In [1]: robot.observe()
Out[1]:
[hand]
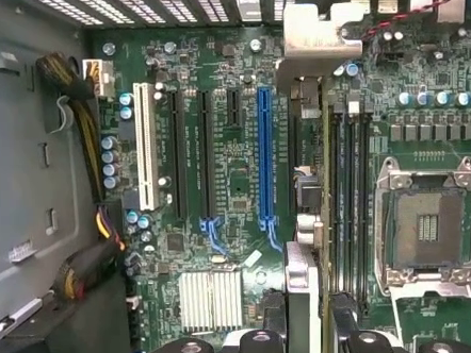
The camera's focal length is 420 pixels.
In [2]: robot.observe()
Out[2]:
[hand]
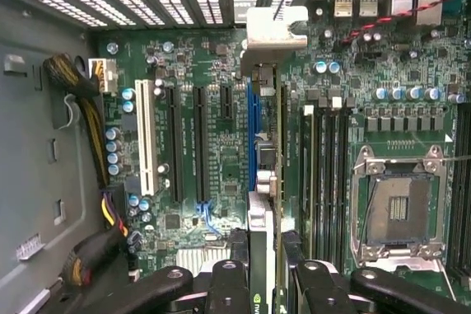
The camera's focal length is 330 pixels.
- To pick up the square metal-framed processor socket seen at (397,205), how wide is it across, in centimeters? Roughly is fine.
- The span of the square metal-framed processor socket seen at (397,205) from edge to edge is 8cm.
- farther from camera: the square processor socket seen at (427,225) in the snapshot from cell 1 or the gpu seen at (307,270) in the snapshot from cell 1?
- Depth comparison of the square processor socket seen at (427,225) in the snapshot from cell 1 and the gpu seen at (307,270) in the snapshot from cell 1: the farther is the square processor socket.
